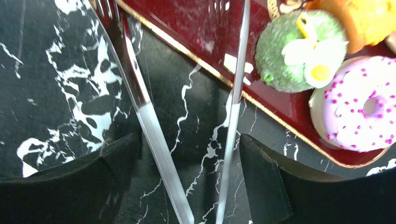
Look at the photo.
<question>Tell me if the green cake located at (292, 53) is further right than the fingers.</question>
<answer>Yes</answer>
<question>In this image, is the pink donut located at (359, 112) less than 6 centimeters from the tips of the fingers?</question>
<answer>No</answer>
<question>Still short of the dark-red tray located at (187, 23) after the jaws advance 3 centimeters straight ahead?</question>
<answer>Yes</answer>
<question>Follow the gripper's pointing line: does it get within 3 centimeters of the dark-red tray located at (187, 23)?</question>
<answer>No</answer>
